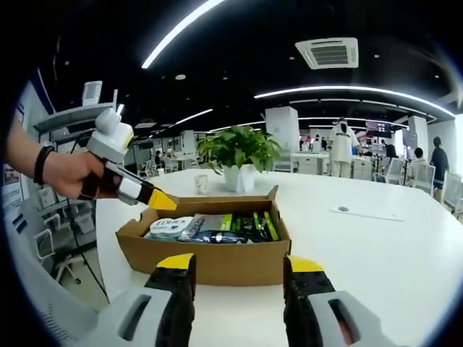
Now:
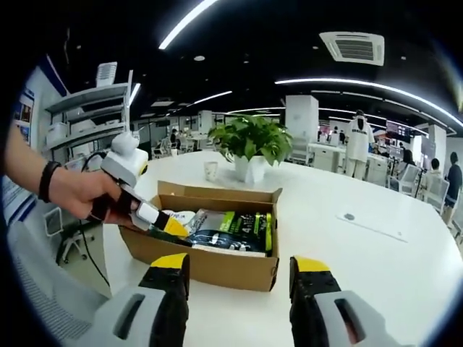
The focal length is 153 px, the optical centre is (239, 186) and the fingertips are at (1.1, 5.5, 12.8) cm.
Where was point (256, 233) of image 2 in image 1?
[259, 229]
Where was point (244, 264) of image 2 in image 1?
[255, 254]
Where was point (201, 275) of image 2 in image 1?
[207, 276]
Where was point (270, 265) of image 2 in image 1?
[283, 250]
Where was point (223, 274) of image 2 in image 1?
[232, 270]
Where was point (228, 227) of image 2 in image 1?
[229, 226]
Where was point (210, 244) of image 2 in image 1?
[215, 242]
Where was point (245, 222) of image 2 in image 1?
[245, 221]
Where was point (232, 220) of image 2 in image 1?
[231, 221]
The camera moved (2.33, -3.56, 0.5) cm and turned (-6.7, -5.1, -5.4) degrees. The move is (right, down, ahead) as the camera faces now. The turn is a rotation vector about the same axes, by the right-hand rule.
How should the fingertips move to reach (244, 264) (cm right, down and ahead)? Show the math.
Same point in image 1: (255, 254)
Lens distortion: too large to triangulate
Depth by eye ~ 18.5 cm
Right of the camera ~ 0.6 cm
Down from the camera ~ 10.4 cm
From the fingertips = (right, down, depth) - fingertips = (0.6, 10.4, 18.5) - (1.1, 5.5, 12.8) = (-0.5, 4.9, 5.7) cm
Between the fingers? no
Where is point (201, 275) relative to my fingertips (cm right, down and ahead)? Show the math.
Same point in image 1: (207, 276)
Lens distortion: too large to triangulate
Depth by eye ~ 21.2 cm
Right of the camera ~ -6.1 cm
Down from the camera ~ 14.4 cm
From the fingertips = (right, down, depth) - fingertips = (-6.1, 14.4, 21.2) - (1.1, 5.5, 12.8) = (-7.2, 8.9, 8.4) cm
Between the fingers? no
